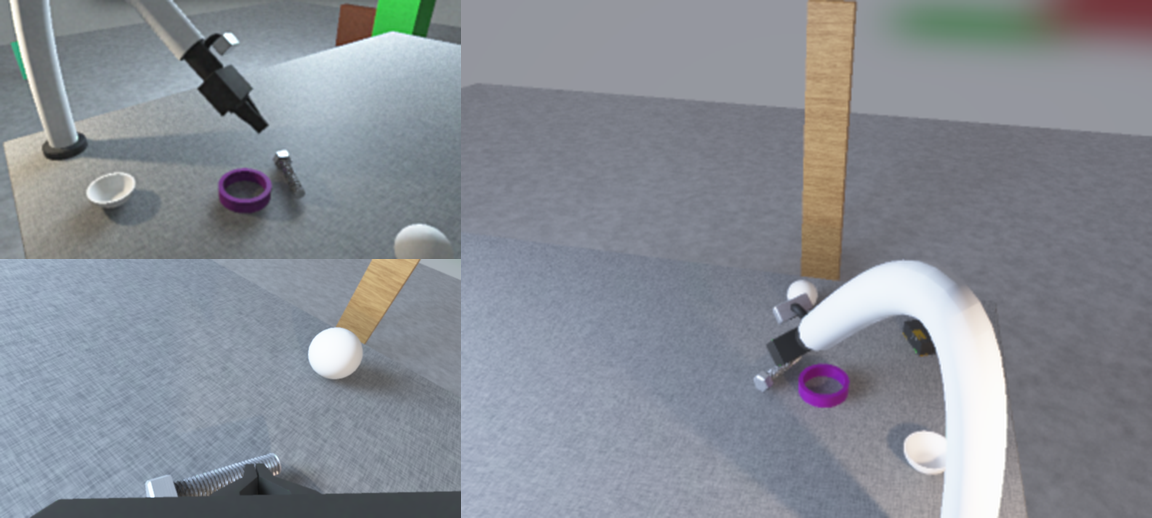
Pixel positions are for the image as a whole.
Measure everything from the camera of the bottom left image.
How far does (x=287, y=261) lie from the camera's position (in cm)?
264.4

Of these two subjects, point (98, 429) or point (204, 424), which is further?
point (204, 424)

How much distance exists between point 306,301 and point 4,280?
1.987m

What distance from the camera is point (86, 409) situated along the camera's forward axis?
27.3cm

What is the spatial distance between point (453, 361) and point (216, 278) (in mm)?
2052

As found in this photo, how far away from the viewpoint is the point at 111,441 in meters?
0.255

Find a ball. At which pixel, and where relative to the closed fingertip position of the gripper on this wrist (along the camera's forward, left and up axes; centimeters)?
[335, 353], offset (20.8, -11.4, 8.9)

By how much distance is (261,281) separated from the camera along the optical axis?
219.0 cm

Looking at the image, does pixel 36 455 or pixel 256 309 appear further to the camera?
pixel 256 309

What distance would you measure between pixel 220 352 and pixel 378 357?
10.28 inches

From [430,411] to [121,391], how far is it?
0.395m

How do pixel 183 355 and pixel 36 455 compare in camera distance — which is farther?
pixel 183 355

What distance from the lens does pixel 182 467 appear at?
251 millimetres

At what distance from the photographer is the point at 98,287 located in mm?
431

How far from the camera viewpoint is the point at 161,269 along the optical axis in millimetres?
520

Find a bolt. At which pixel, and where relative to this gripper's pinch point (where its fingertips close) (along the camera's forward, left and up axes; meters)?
(208,479), offset (0.087, 0.029, -0.025)

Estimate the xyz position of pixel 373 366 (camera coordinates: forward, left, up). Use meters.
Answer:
(0.437, -0.219, 0.035)

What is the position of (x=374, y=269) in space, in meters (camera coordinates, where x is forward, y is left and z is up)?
(1.279, -0.647, 0.537)

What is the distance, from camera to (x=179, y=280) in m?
0.504
